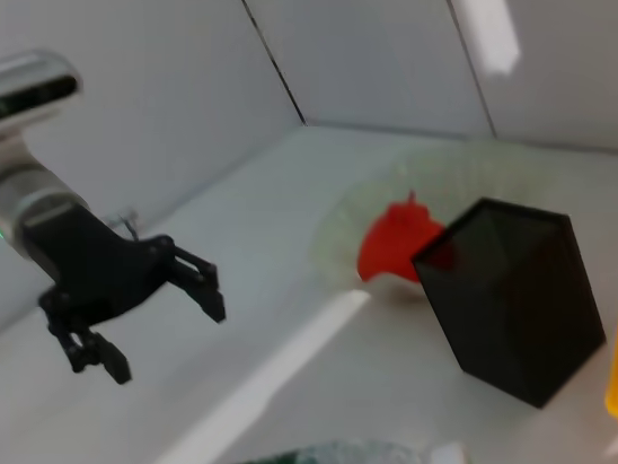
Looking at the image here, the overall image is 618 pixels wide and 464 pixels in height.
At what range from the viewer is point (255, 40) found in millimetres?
1025

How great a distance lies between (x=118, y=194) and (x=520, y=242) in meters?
0.688

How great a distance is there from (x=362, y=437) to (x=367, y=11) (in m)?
0.510

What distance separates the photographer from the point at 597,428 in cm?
40.6

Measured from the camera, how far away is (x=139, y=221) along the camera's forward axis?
991 mm

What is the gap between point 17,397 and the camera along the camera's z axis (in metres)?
0.749

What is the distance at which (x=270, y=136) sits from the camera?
107.1 cm

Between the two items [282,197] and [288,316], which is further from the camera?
[282,197]

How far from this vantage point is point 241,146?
1.051m

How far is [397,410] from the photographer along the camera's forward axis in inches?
19.18

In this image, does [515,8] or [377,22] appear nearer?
[515,8]

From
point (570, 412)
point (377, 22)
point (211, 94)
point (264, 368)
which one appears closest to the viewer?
point (570, 412)

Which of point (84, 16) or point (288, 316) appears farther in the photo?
point (84, 16)

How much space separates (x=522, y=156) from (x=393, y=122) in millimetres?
302

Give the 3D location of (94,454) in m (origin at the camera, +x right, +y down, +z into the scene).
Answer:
(-0.187, 0.194, 0.606)

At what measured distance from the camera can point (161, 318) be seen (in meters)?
0.753

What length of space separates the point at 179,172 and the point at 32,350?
0.324 m

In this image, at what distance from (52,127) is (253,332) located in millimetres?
446

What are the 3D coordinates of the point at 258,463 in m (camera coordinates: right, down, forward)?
(-0.031, 0.144, 0.426)

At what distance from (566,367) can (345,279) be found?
0.671 feet

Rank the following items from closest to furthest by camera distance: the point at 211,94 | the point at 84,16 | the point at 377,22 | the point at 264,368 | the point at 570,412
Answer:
1. the point at 570,412
2. the point at 264,368
3. the point at 377,22
4. the point at 84,16
5. the point at 211,94

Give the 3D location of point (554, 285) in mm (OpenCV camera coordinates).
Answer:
(148, 32, 409)

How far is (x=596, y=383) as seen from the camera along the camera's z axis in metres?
0.433
